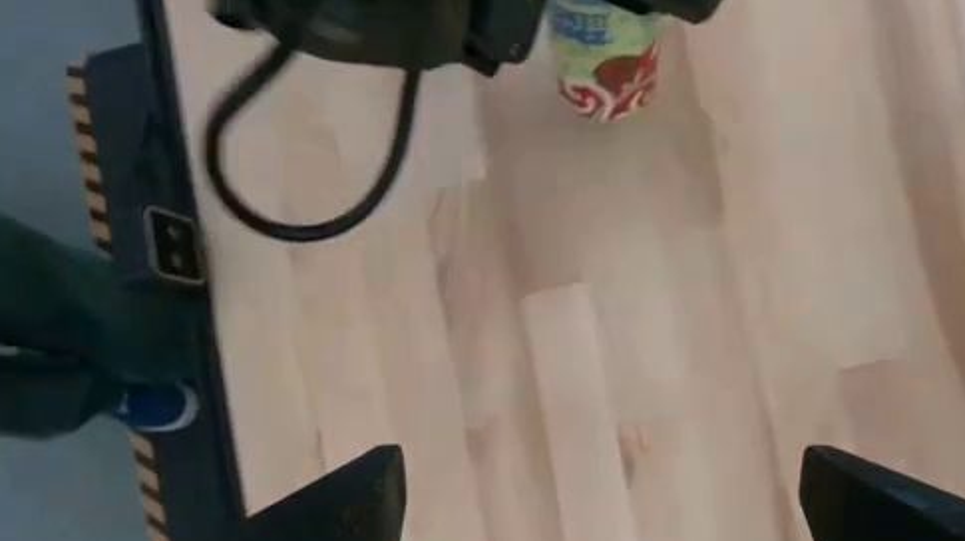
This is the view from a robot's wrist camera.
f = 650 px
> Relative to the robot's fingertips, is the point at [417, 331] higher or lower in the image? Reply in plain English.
In the image, the point at [417, 331] appears higher than the robot's fingertips.
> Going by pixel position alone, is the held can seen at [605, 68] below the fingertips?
No.
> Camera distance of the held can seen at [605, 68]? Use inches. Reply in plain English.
Looks like 13.4 in.
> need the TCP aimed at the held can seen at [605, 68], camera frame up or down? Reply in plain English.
That's a move up.
